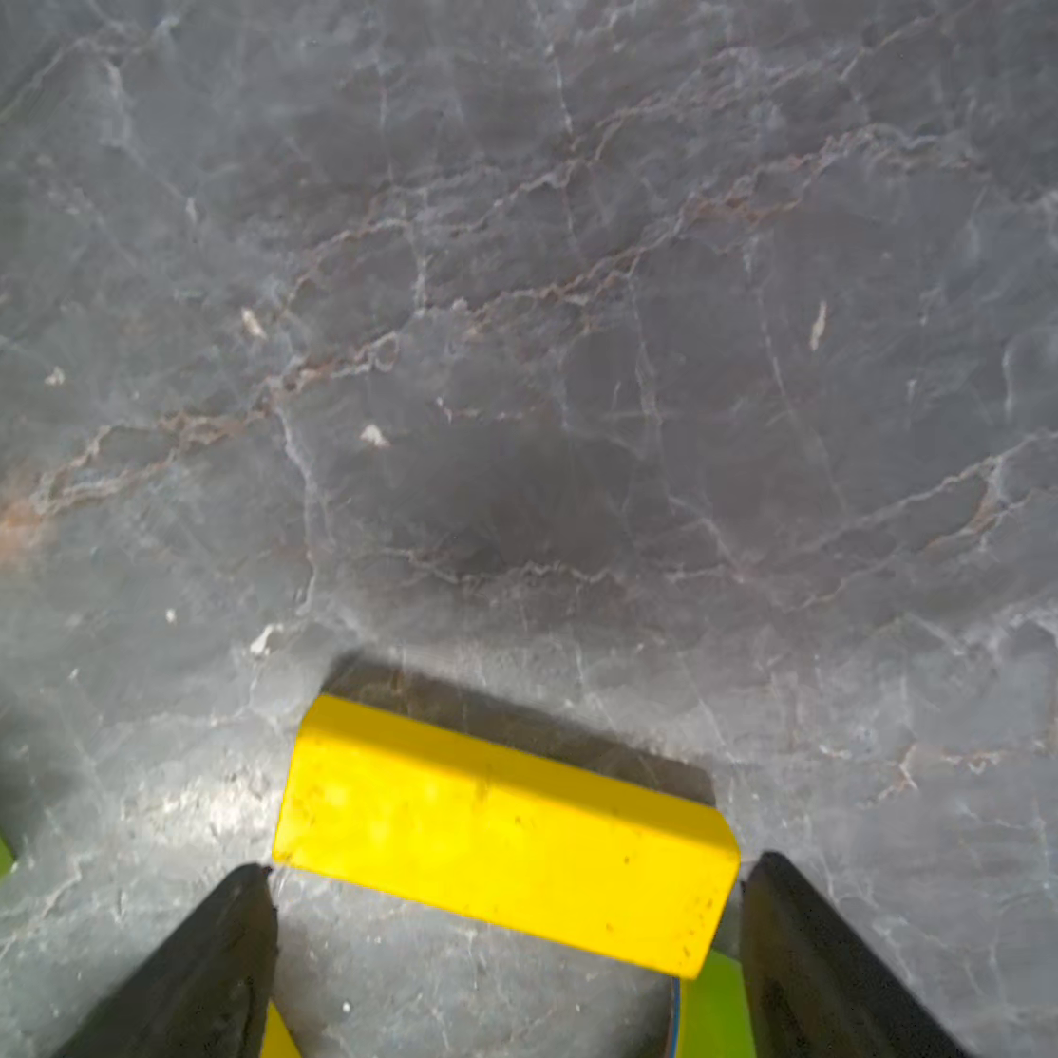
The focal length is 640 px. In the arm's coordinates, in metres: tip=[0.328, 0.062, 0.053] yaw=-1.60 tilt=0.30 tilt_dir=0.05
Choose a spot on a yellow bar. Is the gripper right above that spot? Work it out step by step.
Yellow bar: at (435, 817)
Spot straight below the gripper: (507, 806)
Offset right in the picture ≈ -0.014 m
Offset up in the picture ≈ -0.002 m
Picture right, in the arm's axes = (cos(yaw), sin(yaw)) = (cos(-1.60), sin(-1.60)) = (-0.029, -1.000)
Picture up, in the arm's axes = (-sin(yaw), cos(yaw)) = (1.000, -0.029)
Move = offset right × picture right + offset up × picture up = -0.014 × (-0.029, -1.000) + (-0.002) × (1.000, -0.029) = (-0.002, 0.014) m
Target = tip + move = (0.328, 0.062) + (-0.002, 0.014) = (0.326, 0.076) m
Distance to move = √((-0.002)² + 0.014²) = 0.014 m
Lined up (within 0.02 m)? 0.014 < 0.02, so yes
